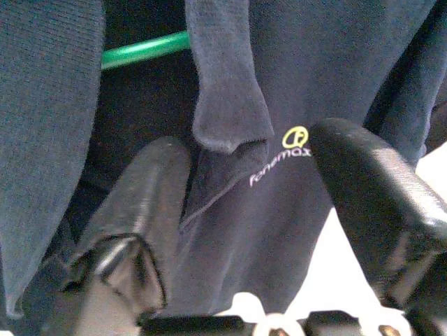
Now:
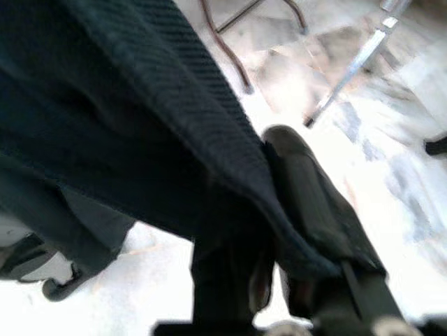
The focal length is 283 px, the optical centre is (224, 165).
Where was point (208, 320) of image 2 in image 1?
on the gripper
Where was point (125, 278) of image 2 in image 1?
out of view
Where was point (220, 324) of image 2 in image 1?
on the gripper
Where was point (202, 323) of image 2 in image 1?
on the gripper
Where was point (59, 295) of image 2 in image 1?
out of view
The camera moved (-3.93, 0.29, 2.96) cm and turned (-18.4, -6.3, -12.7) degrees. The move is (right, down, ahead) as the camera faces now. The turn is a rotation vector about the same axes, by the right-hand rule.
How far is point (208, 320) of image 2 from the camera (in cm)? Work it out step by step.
In image 1: it moves with the camera, so can't triangulate
Depth by eye ≈ 7.0 cm
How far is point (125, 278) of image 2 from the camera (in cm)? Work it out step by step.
In image 1: out of view, so can't triangulate
Depth by eye ≈ 70.4 cm
